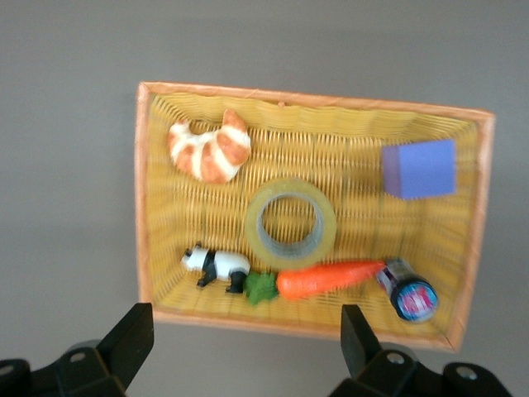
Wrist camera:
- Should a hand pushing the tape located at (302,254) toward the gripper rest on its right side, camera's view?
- yes
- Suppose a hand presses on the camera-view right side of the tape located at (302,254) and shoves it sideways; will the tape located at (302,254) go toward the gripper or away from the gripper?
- toward the gripper
